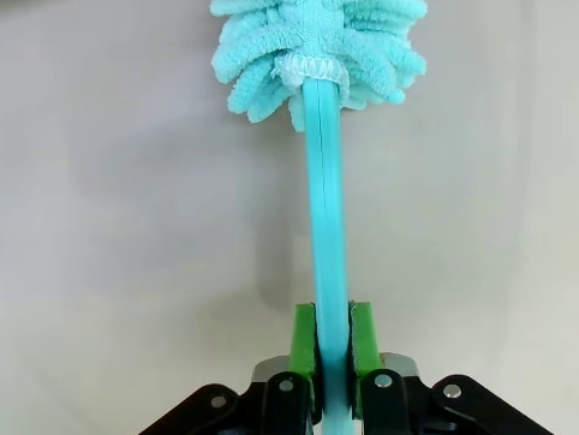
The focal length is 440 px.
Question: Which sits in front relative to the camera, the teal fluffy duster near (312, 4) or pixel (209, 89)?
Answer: the teal fluffy duster near (312, 4)

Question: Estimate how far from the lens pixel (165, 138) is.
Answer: 189 millimeters

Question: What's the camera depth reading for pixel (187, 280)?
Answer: 200 millimeters

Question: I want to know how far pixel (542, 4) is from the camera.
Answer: 192 millimeters

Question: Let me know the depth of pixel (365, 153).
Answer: 197 millimeters

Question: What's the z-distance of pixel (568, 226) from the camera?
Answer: 212 millimeters

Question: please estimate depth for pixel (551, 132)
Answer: 203 millimeters

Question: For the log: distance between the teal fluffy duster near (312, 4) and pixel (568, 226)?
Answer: 192 millimeters

